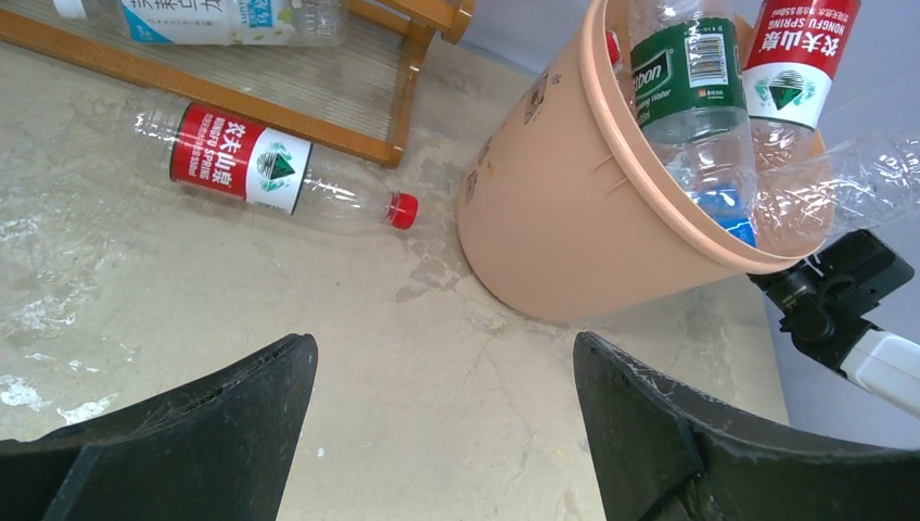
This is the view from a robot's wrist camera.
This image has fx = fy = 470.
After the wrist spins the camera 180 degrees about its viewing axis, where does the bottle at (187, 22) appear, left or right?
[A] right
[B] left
A
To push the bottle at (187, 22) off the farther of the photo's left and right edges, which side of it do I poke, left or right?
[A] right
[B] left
B
